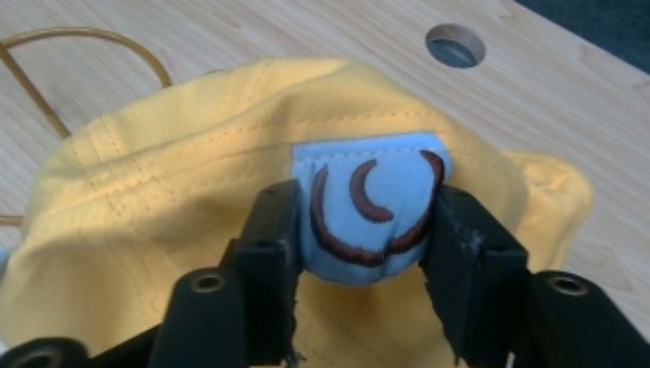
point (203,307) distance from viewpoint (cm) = 6.2
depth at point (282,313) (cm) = 7.3
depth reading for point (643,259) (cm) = 27.2
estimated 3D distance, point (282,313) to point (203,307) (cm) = 1.6
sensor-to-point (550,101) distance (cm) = 33.0
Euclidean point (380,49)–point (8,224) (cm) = 28.4
